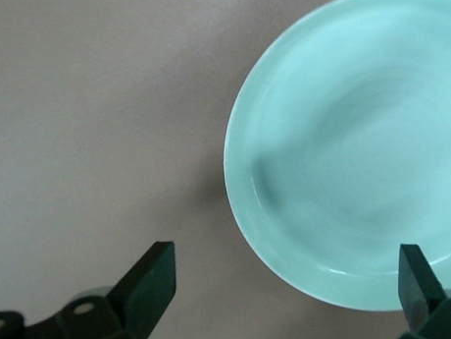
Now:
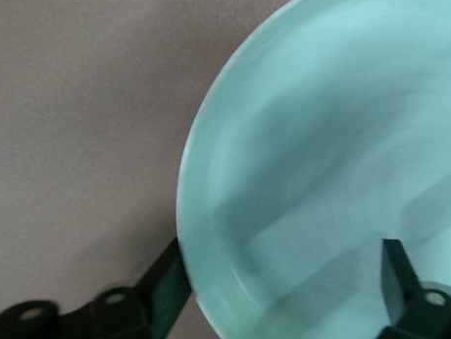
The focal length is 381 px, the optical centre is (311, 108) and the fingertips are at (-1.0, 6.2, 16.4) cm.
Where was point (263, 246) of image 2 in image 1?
[281, 186]
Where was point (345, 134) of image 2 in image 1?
[342, 107]
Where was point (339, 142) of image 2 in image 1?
[336, 110]
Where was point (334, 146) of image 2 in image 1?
[332, 113]
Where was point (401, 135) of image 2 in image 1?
[383, 111]
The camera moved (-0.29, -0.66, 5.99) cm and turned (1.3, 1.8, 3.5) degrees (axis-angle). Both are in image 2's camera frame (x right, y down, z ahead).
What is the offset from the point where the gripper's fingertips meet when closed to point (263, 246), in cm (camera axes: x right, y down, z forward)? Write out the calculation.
Same point in image 1: (281, 186)
Lens distortion: small
Without the rotation = (281, 186) rotated by (-1.3, -1.8, -3.5) degrees = (274, 197)
Shift in y = 197 - 246 = -49 px
Pixels from centre = 197 - 108 = 89 px
Depth = (focal length * move down - pixels from centre * move ahead) / shift = (381 * (-0.66) - 89 * 5.99) / (-49) = (-251.46 - 533.11) / (-49) = -784.57 / (-49) = 16.0 cm
Right of the camera = (x - centre x) * depth / focal length = (263 - 311) * 16.0 / 381 = -2.0 cm
Down from the camera = (y - centre y) * depth / focal length = (246 - 108) * 16.0 / 381 = 5.8 cm
From the fingertips = (right, down, depth) - fingertips = (-2.0, 5.8, 16.0) - (-1.0, 6.2, 16.4) = (-1.0, -0.4, -0.4) cm
Between the fingers? yes
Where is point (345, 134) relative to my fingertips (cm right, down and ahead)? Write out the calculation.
Same point in image 1: (342, 107)
Lens distortion: small
Without the rotation = (342, 107) rotated by (-1.3, -1.8, -3.5) degrees = (330, 114)
Shift in y = 114 - 134 = -20 px
Pixels from centre = 114 - 108 = 6 px
Depth = (focal length * move down - pixels from centre * move ahead) / shift = (381 * (-0.66) - 6 * 5.99) / (-20) = (-251.46 - 35.94) / (-20) = -287.4 / (-20) = 14.4 cm
Right of the camera = (x - centre x) * depth / focal length = (345 - 311) * 14.4 / 381 = 1.3 cm
Down from the camera = (y - centre y) * depth / focal length = (134 - 108) * 14.4 / 381 = 1.0 cm
From the fingertips = (right, down, depth) - fingertips = (1.3, 1.0, 14.4) - (-1.0, 6.2, 16.4) = (2.3, -5.2, -2.0) cm
Between the fingers? no
